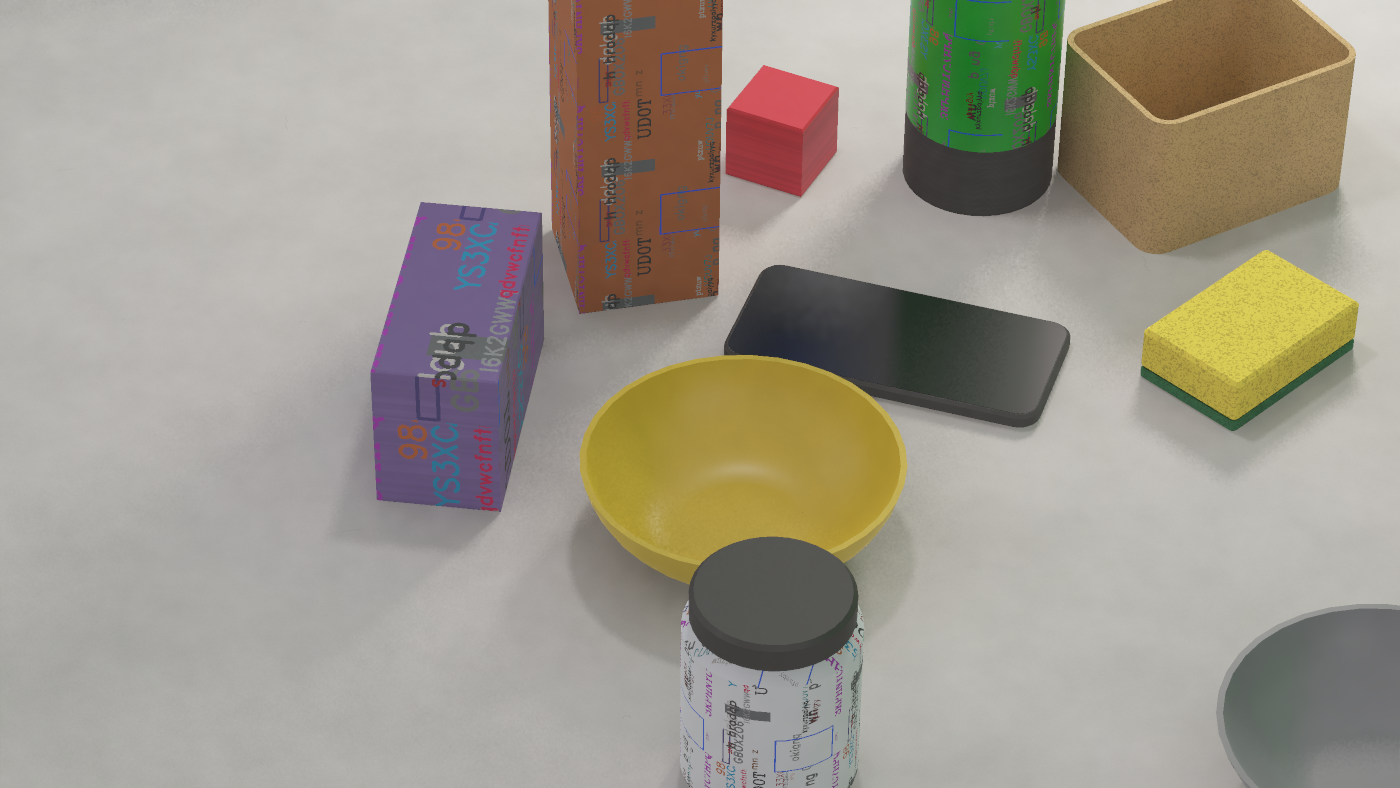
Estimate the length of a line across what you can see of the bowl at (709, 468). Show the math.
True span: about 14.6 cm
Opposite edges: (585, 486), (902, 441)
Span in the image = sqrt((902 - 585)^2 + (486 - 441)^2) = 320 px
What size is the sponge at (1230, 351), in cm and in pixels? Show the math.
True span: about 9.6 cm
Opposite edges: (1171, 393), (1326, 284)
Span in the image = sqrt((1326 - 1171)^2 + (393 - 284)^2) = 189 px
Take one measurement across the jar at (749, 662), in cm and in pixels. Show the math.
True span: about 7.6 cm
Opposite edges: (681, 662), (862, 662)
Span in the image = 862 - 681 = 181 px
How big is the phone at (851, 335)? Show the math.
True span: about 15.7 cm
Opposite edges: (740, 311), (1055, 379)
Span in the image = sqrt((1055 - 740)^2 + (379 - 311)^2) = 322 px
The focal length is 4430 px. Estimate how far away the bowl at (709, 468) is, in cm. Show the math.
Depth = focal length * true span / span in the image = 4430 * 14.6 / 320 = 202.1 cm
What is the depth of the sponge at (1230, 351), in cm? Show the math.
Depth = focal length * true span / span in the image = 4430 * 9.6 / 189 = 225.0 cm
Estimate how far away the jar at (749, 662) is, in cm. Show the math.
Depth = focal length * true span / span in the image = 4430 * 7.6 / 181 = 186.0 cm
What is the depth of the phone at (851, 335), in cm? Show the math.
Depth = focal length * true span / span in the image = 4430 * 15.7 / 322 = 216.0 cm
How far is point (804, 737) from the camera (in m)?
1.859
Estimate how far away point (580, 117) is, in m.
2.083
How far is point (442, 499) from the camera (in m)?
2.047
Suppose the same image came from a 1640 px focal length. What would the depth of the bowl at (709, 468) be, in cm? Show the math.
Depth = focal length * true span / span in the image = 1640 * 14.6 / 320 = 74.8 cm
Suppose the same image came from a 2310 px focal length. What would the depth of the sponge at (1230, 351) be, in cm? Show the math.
Depth = focal length * true span / span in the image = 2310 * 9.6 / 189 = 117.3 cm
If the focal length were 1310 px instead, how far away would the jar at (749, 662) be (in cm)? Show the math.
Depth = focal length * true span / span in the image = 1310 * 7.6 / 181 = 55.0 cm
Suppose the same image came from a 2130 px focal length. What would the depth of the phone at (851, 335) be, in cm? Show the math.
Depth = focal length * true span / span in the image = 2130 * 15.7 / 322 = 103.9 cm
